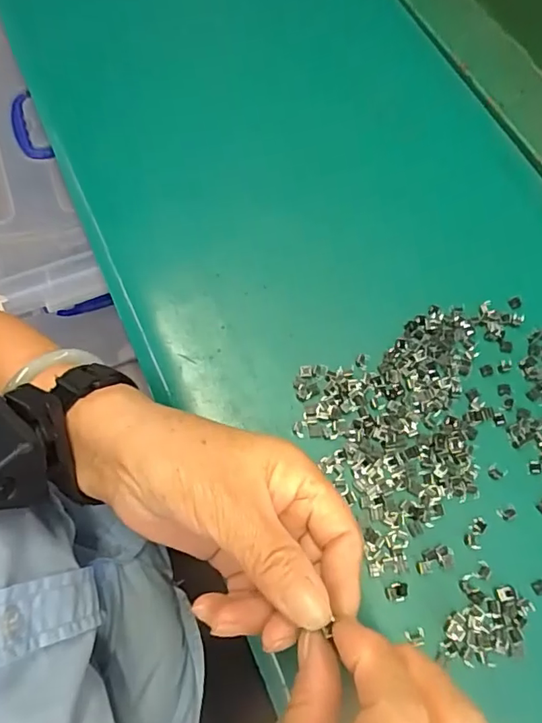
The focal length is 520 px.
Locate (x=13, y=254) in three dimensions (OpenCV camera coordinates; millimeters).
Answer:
(-378, -157, 776)

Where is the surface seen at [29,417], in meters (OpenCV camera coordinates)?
(-0.106, 0.025, 0.233)

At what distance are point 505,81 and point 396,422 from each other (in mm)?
286

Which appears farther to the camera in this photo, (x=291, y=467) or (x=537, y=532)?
(x=537, y=532)

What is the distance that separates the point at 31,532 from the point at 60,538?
2.2 cm

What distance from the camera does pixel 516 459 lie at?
11.46 inches

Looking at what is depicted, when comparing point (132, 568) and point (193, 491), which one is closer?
point (193, 491)

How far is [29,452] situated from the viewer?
216 millimetres

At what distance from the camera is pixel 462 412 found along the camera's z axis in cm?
29.8

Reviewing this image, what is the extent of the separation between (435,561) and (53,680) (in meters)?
0.187

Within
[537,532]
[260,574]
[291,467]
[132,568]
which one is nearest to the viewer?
[260,574]

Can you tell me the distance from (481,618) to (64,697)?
0.197 m

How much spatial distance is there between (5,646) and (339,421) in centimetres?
18.5

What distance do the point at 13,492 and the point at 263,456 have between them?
0.103 metres

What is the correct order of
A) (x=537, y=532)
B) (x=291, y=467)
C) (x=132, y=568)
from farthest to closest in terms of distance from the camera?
1. (x=132, y=568)
2. (x=537, y=532)
3. (x=291, y=467)

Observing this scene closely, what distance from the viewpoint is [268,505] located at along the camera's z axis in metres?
0.216

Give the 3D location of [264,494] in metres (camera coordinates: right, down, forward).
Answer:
(-0.003, 0.055, 0.218)

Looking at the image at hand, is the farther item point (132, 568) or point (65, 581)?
point (132, 568)

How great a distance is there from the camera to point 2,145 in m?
0.844

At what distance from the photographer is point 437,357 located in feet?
1.015

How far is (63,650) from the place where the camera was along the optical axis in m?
0.246

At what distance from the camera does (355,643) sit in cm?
18.0

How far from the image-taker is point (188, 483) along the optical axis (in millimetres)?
212
